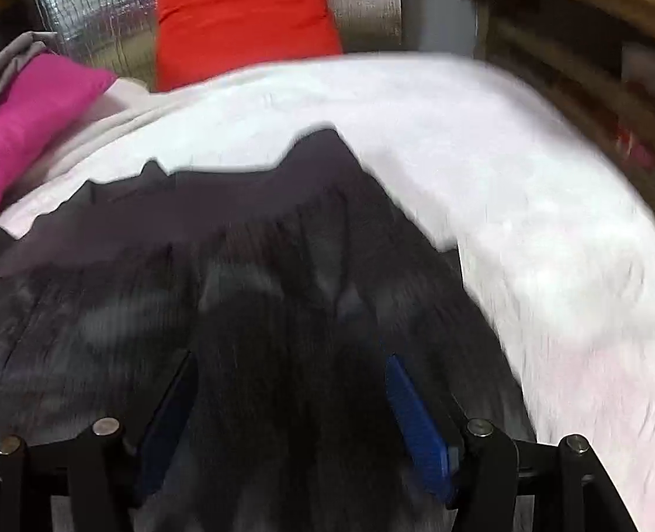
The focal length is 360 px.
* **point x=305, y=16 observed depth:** 59.7 cm.
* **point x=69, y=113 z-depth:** 38.0 cm.
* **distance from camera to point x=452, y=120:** 37.6 cm.
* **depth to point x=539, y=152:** 33.5 cm.
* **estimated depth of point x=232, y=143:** 37.7 cm.
